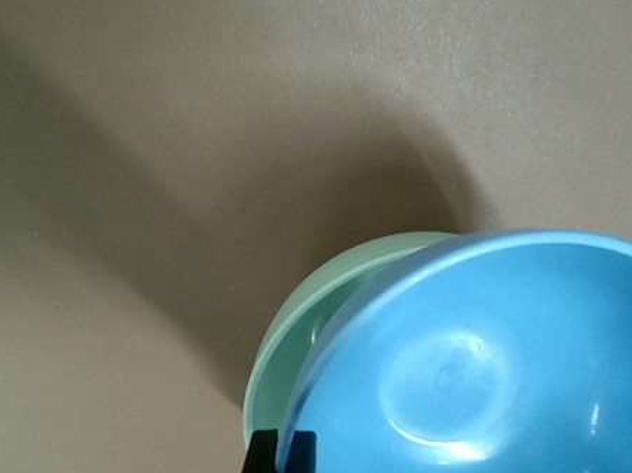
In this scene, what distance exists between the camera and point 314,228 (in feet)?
0.747

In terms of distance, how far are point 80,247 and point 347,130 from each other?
114mm

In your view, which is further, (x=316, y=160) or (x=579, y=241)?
(x=316, y=160)

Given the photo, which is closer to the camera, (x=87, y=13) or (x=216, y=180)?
(x=87, y=13)

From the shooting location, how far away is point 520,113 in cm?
21.8

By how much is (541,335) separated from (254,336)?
124 millimetres

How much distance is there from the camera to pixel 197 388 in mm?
255

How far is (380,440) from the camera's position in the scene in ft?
0.595

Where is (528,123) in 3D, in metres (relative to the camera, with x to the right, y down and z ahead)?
(0.084, -0.045, 0.220)

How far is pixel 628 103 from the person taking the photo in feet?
0.727

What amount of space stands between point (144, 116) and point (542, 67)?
15.0 cm

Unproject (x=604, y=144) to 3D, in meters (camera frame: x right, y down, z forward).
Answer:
(0.119, -0.038, 0.228)

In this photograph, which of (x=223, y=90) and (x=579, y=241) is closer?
(x=579, y=241)

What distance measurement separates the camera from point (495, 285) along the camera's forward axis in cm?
16.8

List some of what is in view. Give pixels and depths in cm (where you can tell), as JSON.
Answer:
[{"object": "green bowl", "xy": [310, 335]}, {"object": "blue bowl", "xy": [527, 403], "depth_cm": 18.0}]

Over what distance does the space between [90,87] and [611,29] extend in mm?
192

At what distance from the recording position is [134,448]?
26.6cm

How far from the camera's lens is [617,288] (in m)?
0.149
